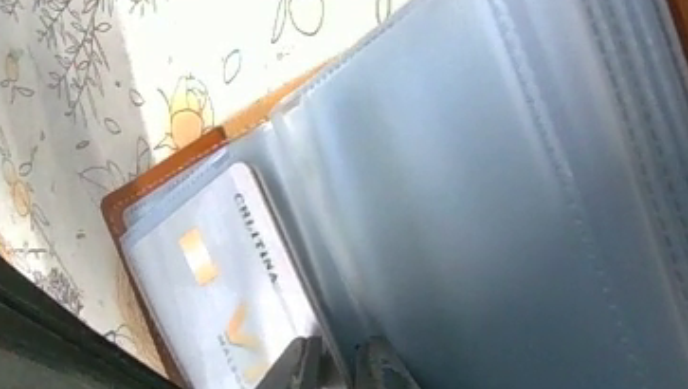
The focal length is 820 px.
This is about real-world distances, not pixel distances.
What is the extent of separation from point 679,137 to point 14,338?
13.2 cm

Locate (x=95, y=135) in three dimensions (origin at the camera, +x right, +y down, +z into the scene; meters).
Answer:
(-0.065, -0.015, 0.216)

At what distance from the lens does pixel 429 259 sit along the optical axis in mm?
131

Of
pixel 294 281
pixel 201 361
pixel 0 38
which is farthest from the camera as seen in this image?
pixel 0 38

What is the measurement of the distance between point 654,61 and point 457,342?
0.175ft

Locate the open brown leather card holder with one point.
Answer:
(558, 209)

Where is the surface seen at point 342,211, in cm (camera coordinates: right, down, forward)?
(0.0, 0.3, 14.4)

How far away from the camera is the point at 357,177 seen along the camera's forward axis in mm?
139

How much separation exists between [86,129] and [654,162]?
0.521 ft

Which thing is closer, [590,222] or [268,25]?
[590,222]

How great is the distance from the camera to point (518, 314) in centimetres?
12.1

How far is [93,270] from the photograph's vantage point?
0.235 m

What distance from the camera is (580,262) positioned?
0.366 feet

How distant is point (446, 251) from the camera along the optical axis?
128mm

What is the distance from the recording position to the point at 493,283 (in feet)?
0.403

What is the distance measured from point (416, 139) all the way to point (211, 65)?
0.063 meters

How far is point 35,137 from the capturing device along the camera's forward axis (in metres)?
0.243

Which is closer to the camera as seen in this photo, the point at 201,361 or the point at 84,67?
the point at 201,361
